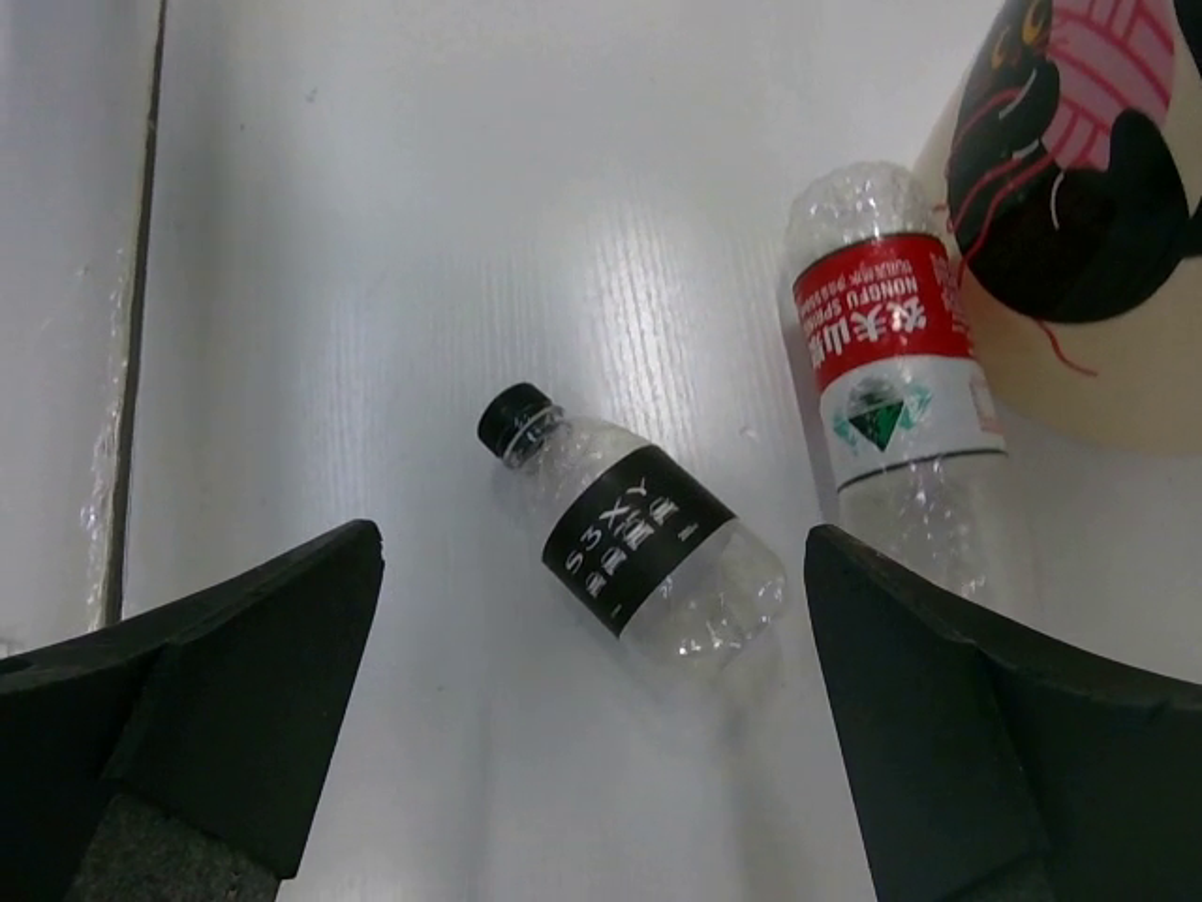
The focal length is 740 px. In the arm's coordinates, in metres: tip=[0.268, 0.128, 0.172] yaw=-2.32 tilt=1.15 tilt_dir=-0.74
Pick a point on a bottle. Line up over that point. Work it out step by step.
Bottle: at (911, 431)
Where the gripper would land: (608, 589)
Offset right in the picture ≈ 0.107 m
Offset up in the picture ≈ 0.053 m
Picture right, in the arm's axes = (cos(yaw), sin(yaw)) = (cos(-2.32), sin(-2.32)) = (-0.681, -0.732)
Picture up, in the arm's axes = (-sin(yaw), cos(yaw)) = (0.732, -0.681)
Move = offset right · picture right + offset up · picture up = 0.107 · (-0.681, -0.732) + 0.053 · (0.732, -0.681) = (-0.034, -0.114) m
New position = tip + move = (0.268, 0.128) + (-0.034, -0.114) = (0.234, 0.014) m
Length of the move = √((-0.034)² + (-0.114)²) = 0.119 m
Lined up already (within 0.02 m)? 0.119 ≥ 0.02, so no
